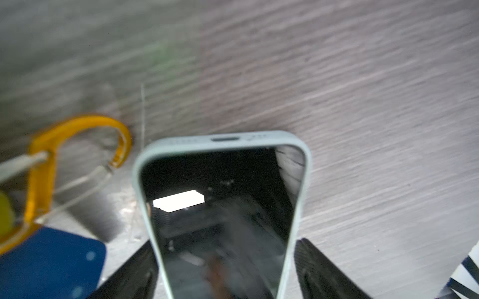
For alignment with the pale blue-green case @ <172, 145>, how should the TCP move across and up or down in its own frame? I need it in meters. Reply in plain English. 0.025 m to the left and 0.061 m up, roughly.
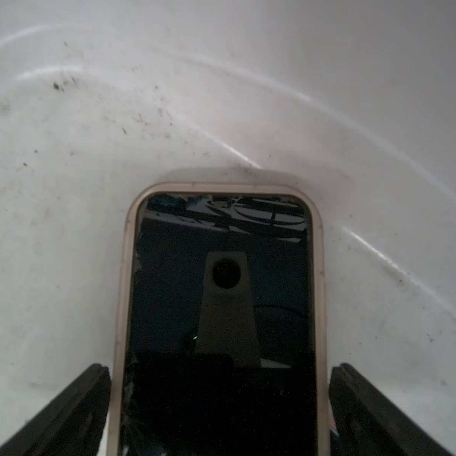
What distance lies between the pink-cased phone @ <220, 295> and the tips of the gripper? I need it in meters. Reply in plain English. Estimated at 0.027 m.
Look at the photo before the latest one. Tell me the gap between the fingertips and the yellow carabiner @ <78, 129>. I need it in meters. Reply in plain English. My estimate: 0.088 m.
